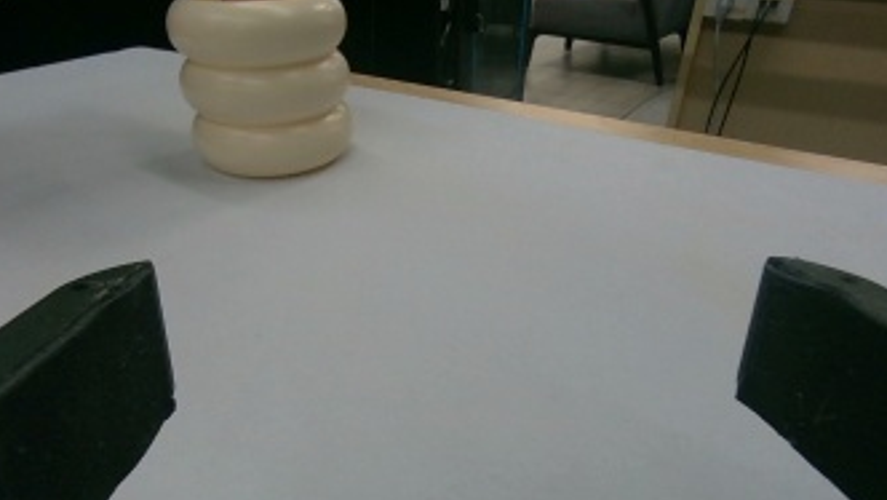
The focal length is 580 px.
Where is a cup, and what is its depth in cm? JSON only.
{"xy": [263, 81], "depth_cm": 32.4}
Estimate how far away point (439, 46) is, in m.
1.588
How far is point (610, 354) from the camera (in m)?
0.220
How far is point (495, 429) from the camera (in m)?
0.191
